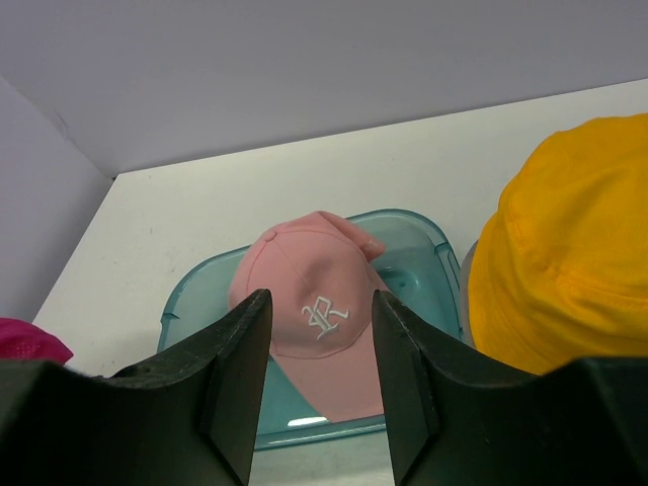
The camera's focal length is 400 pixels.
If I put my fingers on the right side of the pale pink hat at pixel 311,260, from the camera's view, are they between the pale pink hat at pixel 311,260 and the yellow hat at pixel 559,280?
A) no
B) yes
B
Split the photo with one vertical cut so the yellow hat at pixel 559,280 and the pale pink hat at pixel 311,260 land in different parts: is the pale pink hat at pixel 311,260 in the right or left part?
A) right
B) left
B
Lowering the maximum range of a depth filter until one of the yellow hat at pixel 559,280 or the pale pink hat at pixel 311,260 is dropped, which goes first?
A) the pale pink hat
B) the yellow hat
A
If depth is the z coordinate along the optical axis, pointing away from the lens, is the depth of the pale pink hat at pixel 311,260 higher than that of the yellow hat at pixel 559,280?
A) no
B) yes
B
